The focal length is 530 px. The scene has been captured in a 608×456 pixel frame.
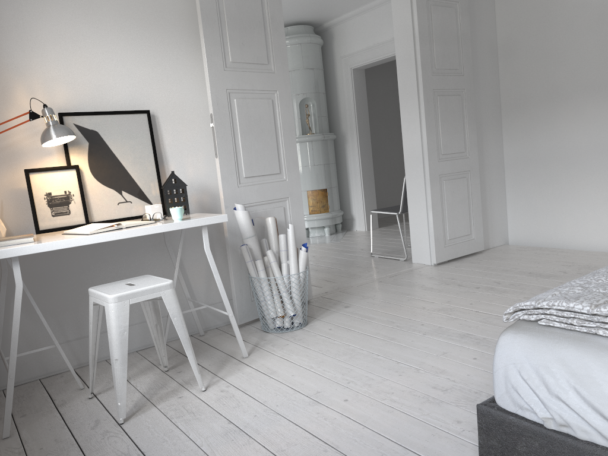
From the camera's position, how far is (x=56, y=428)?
7.25ft

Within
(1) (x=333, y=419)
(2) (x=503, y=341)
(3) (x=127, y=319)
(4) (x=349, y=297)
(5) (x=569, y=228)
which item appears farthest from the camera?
(5) (x=569, y=228)

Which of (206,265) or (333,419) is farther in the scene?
(206,265)

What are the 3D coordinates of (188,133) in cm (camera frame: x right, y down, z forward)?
(-71, -57, 325)

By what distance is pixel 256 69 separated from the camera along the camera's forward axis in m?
3.40

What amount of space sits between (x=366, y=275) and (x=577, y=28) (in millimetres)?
2694

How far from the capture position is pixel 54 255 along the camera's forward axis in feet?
9.33

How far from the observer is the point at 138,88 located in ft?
10.1

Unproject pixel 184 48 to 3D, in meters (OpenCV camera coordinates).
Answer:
(-0.73, -1.09, 3.22)

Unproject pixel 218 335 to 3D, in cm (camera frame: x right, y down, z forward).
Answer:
(-52, 67, 324)

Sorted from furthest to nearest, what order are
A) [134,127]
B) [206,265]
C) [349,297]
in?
[349,297] > [206,265] > [134,127]

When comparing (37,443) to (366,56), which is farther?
(366,56)

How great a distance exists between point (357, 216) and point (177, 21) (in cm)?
439

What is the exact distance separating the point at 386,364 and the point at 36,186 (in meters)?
1.97

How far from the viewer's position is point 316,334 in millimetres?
3066

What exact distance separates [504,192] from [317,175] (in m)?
2.49

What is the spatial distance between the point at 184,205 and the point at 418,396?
158 centimetres

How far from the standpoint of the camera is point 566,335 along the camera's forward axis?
4.08 feet

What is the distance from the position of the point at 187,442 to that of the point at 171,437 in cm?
8

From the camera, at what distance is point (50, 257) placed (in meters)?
2.83

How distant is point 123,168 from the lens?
2967 millimetres

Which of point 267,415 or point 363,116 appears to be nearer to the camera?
point 267,415

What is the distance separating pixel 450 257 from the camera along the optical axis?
4606mm
